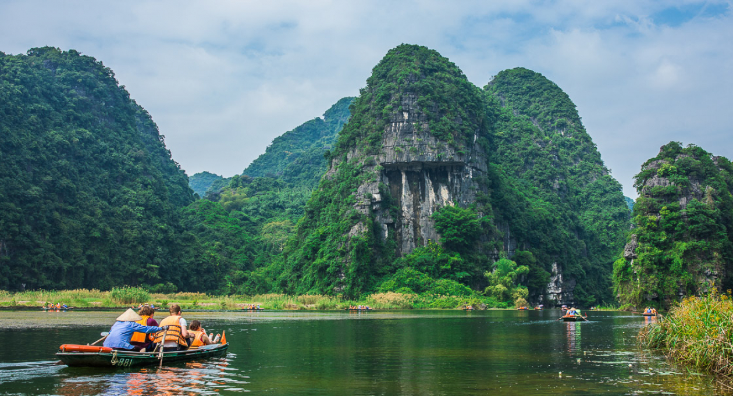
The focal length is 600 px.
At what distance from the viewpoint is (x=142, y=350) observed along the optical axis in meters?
16.2

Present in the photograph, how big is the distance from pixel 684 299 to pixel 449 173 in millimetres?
59901

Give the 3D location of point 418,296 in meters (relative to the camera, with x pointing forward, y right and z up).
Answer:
(69.06, 5.98, -11.36)

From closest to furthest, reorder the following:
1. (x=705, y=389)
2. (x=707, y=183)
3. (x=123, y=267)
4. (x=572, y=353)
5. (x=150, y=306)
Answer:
(x=705, y=389) → (x=150, y=306) → (x=572, y=353) → (x=707, y=183) → (x=123, y=267)

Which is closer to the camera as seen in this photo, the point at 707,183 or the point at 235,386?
the point at 235,386

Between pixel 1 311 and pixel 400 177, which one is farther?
pixel 400 177

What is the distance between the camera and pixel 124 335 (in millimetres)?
15859

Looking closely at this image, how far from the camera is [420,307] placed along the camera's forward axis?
6725 cm

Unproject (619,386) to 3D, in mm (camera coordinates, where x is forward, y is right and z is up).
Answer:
(13664, 5757, -4283)

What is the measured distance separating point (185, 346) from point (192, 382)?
366 cm

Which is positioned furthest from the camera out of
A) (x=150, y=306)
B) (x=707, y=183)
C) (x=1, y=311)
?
(x=707, y=183)

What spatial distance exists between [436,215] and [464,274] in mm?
8456

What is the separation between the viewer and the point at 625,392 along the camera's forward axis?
1288cm

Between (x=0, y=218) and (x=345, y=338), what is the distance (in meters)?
48.3

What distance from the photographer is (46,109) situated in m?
78.6

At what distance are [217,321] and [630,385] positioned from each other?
88.4 ft

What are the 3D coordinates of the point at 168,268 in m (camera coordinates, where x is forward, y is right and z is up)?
(76.75, -25.28, -9.06)

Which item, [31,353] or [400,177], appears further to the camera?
[400,177]

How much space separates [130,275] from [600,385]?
219 ft

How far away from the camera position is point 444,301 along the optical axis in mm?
67562

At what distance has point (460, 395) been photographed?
12.6m

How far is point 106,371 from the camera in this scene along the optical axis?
15.4 metres

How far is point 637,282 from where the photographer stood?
187ft
